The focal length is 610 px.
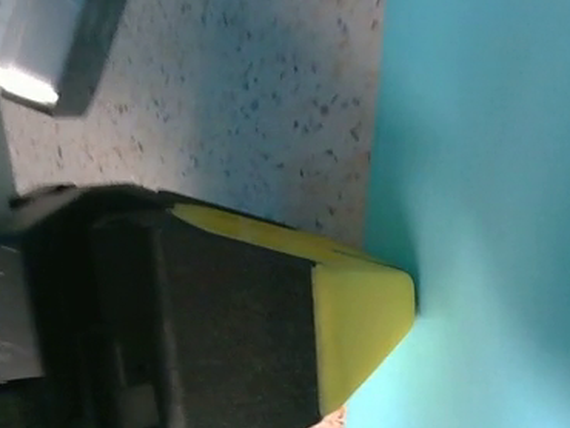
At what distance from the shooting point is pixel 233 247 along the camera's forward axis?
0.398 feet

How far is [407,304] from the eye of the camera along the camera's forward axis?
150 millimetres

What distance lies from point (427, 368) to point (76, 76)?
11.0 centimetres

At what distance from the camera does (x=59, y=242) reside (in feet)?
0.384

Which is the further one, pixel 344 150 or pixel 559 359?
pixel 344 150

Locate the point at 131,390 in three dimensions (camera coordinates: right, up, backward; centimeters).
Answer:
(-3.4, -3.9, -13.1)

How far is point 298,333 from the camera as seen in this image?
0.413ft

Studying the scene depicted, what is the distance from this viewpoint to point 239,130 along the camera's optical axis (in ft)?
0.650

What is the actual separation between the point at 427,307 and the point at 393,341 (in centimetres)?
1.5

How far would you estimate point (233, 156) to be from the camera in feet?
0.662

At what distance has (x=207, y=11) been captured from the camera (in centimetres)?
20.1

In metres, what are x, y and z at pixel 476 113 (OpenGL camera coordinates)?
(0.044, 0.023, -0.138)

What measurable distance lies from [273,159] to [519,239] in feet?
0.268

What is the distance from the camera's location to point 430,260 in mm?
152

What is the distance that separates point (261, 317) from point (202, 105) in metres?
0.106

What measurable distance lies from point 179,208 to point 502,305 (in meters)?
0.080

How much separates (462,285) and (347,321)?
0.113 ft

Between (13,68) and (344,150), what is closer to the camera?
(13,68)

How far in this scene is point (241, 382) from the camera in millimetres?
125

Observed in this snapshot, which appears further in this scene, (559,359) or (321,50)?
(321,50)

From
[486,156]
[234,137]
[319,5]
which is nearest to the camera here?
[486,156]

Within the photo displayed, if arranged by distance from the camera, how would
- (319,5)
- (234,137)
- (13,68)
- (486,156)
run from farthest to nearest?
(234,137) > (319,5) > (486,156) > (13,68)

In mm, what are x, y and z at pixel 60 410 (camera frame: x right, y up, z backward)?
(-43, -38, -115)
